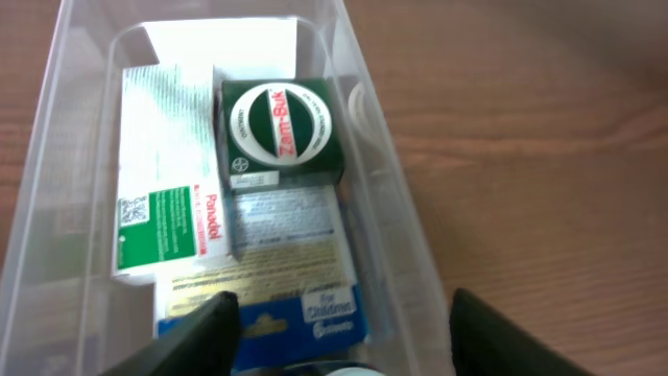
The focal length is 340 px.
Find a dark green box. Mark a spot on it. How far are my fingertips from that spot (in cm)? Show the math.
Where the fingertips would meet: pixel (333, 309), depth: about 9.5 cm
Dark green box: pixel (284, 155), depth: about 18.1 cm
Ahead = object depth - fingertip depth = 18.1 - 9.5 = 8.6 cm
Right of the fingertips: about -2.7 cm
Down from the fingertips: about -5.2 cm
Straight-line distance = sqrt(ahead^2 + right^2 + down^2) = sqrt(8.6^2 + (-2.7)^2 + (-5.2)^2) = 10.4 cm
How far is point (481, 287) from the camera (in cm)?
21.9
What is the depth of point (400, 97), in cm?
28.6
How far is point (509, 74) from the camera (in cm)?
31.5
